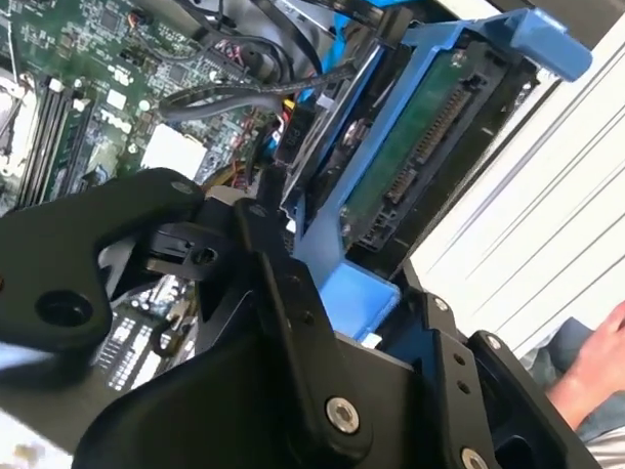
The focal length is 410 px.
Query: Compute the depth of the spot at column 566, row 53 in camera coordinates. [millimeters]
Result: 96 millimeters
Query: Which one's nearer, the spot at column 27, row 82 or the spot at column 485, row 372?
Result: The spot at column 485, row 372
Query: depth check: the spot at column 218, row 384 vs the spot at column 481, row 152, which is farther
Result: The spot at column 481, row 152
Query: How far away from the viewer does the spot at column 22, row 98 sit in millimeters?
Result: 334 millimeters
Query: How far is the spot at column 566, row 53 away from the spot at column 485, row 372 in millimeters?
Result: 84 millimeters
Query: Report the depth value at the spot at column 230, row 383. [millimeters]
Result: 69 millimeters
